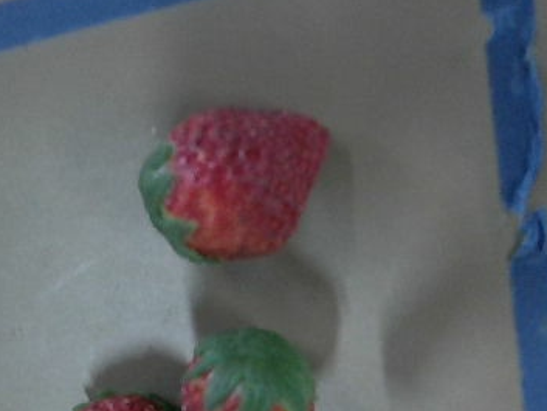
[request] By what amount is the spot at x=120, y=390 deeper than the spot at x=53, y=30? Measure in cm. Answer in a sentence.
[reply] The distance from the camera to the spot at x=120, y=390 exceeds that to the spot at x=53, y=30 by 2.6 centimetres.
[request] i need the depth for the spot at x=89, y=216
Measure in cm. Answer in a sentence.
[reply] From where the picture was taken, the spot at x=89, y=216 is about 16.7 centimetres away.
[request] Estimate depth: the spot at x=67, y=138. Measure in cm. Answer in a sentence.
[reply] The z-distance from the camera to the spot at x=67, y=138 is 16.2 centimetres.
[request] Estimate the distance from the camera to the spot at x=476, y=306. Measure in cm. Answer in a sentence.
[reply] By my estimate, the spot at x=476, y=306 is 16.7 centimetres from the camera.
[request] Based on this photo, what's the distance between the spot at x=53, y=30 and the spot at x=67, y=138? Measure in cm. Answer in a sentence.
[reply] The real-world distance between the spot at x=53, y=30 and the spot at x=67, y=138 is approximately 2.4 centimetres.
